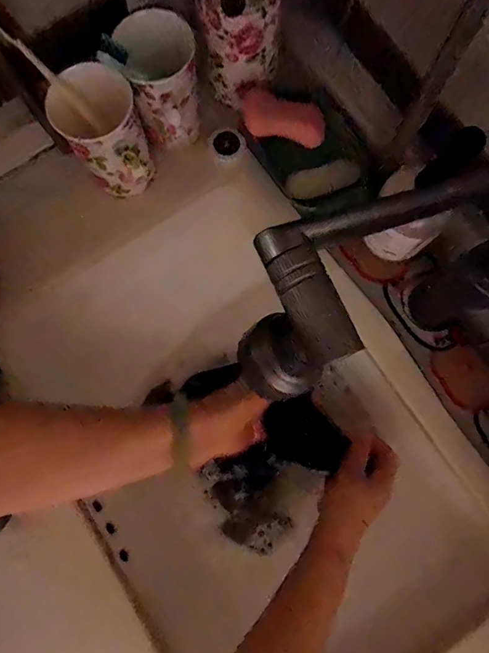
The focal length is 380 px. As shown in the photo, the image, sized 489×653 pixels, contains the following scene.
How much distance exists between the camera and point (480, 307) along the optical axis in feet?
1.211

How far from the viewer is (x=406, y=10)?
34.5cm

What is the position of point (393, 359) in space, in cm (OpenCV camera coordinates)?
(19.0, 4.3, 48.5)

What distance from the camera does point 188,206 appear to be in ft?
1.499

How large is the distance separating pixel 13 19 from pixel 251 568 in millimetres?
599

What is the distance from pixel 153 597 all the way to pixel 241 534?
0.395 ft

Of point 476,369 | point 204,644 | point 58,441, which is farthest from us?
point 204,644

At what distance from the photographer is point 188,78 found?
363mm

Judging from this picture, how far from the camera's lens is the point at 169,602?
0.428 meters

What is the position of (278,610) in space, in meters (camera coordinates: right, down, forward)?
(0.029, 0.249, 0.327)

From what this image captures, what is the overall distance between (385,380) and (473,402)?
5.02 inches

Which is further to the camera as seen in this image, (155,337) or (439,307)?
(155,337)

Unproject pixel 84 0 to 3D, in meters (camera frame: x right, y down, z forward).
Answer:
(-0.140, -0.285, 0.348)

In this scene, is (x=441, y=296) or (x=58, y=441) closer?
(x=58, y=441)

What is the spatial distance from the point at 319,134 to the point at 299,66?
6.5 centimetres

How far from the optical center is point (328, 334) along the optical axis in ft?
0.635

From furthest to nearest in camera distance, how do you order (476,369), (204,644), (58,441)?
(204,644)
(476,369)
(58,441)

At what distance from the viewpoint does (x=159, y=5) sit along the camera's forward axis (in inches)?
14.16

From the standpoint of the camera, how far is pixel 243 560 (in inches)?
18.20

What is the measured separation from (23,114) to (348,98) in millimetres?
335

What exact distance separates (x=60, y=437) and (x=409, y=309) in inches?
13.90

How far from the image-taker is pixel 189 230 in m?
0.478
